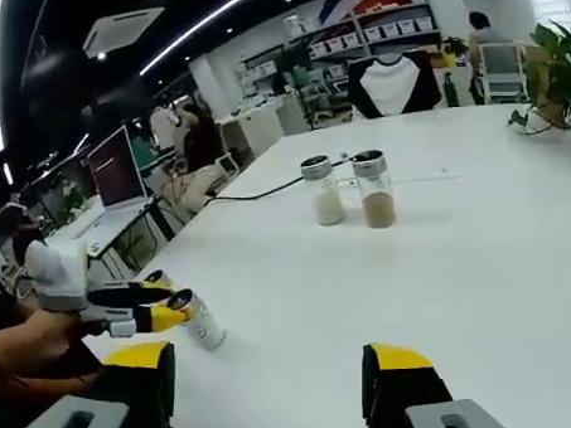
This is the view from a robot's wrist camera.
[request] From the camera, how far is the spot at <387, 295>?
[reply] 0.31 m
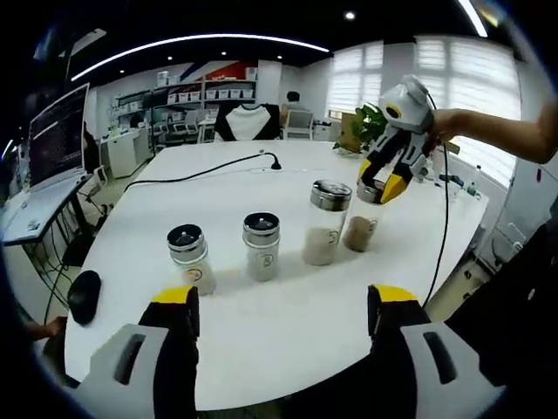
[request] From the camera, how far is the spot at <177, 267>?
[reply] 0.17 m
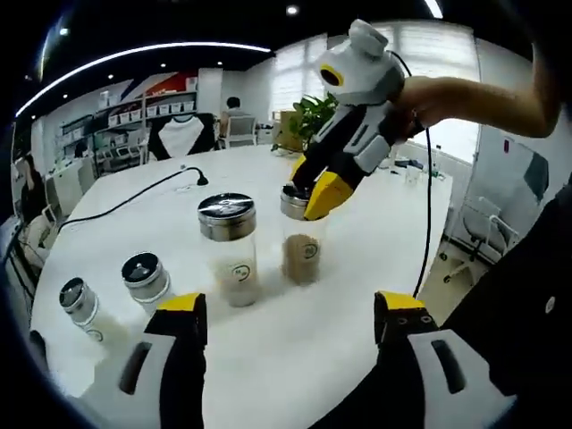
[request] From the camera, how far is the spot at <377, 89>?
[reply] 0.13 m
